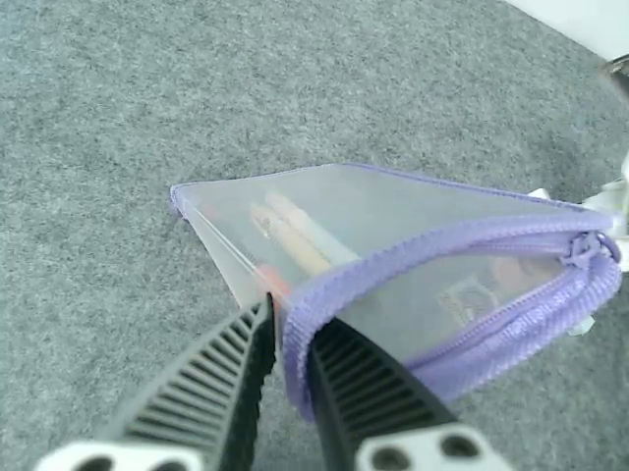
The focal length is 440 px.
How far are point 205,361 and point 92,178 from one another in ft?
0.73

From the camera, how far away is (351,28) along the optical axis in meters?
0.37

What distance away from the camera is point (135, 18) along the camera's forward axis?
0.32 metres

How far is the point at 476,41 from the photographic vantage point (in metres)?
0.41

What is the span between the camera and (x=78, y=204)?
0.894 ft

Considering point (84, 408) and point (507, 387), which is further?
point (507, 387)

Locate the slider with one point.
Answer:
(590, 247)

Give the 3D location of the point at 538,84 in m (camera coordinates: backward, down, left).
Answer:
(-0.413, -0.139, -0.208)

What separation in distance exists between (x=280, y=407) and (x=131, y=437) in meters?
0.20

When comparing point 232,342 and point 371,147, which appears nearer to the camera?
point 232,342

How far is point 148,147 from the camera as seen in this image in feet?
0.97

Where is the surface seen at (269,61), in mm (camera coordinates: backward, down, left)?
(-342, -133, 33)

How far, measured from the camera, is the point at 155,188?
288 mm

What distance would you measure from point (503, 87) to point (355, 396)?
0.39 m

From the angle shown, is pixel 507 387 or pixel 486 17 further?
pixel 486 17

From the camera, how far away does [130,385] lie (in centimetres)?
25.0

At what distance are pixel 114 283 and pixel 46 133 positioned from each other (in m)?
0.11

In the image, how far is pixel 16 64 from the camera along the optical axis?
0.947ft
